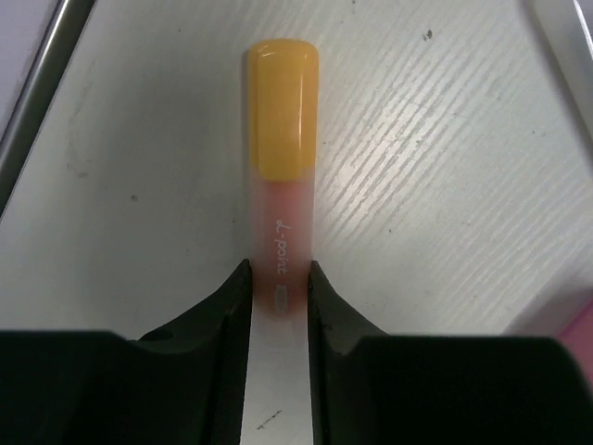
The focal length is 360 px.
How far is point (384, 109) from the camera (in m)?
0.133
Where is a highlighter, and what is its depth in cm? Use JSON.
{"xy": [283, 67], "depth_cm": 11.6}
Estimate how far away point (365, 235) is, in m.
0.147
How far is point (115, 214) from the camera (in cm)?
14.3
